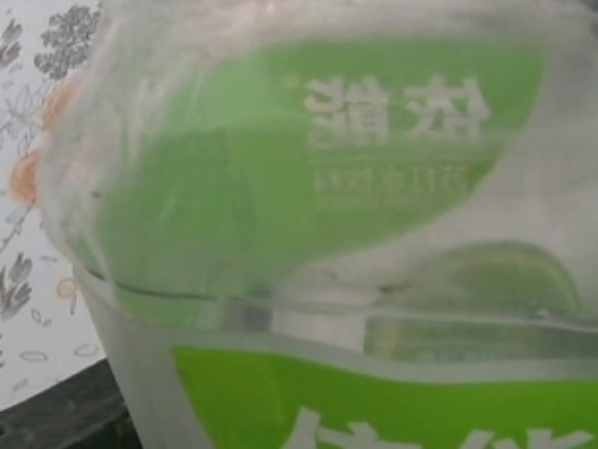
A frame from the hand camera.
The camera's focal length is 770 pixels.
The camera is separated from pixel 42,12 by 17.9 in.
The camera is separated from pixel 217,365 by 2.9 in.
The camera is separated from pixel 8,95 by 17.2 in.
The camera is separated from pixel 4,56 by 17.6 in.
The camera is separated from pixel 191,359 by 2.9 in.
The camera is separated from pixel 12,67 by 17.5 in.
